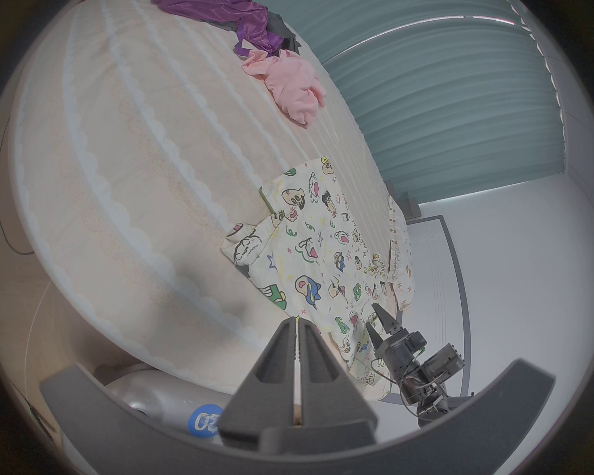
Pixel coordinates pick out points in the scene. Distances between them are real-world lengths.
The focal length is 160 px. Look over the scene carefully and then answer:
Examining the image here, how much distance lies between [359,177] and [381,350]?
60.6cm

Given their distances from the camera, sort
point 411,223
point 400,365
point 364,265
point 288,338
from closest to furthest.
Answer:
point 288,338 → point 400,365 → point 364,265 → point 411,223

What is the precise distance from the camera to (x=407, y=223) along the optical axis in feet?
4.483

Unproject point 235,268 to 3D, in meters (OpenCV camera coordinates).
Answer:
(-0.064, 0.033, 0.163)

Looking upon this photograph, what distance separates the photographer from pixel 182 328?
11.2 centimetres

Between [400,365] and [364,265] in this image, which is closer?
[400,365]

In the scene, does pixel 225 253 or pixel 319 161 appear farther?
pixel 319 161

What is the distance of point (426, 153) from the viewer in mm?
1121

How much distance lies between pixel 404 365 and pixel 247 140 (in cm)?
47.8

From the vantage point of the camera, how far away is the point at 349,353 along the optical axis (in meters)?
0.288

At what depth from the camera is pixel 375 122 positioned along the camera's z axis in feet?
3.712

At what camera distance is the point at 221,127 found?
0.174m

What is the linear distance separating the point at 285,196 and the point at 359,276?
302 mm

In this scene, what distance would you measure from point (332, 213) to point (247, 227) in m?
0.230

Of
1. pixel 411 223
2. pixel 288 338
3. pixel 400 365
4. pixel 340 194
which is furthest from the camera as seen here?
pixel 411 223

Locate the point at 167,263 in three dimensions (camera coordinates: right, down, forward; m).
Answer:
(-0.110, 0.022, 0.114)

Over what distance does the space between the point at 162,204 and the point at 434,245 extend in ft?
5.100

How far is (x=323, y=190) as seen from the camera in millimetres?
336

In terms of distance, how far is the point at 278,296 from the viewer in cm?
18.3

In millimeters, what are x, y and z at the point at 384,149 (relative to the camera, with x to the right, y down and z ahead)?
(842, -834, 1276)

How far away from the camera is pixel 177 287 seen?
11.7cm

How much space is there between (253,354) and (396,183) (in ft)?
6.193
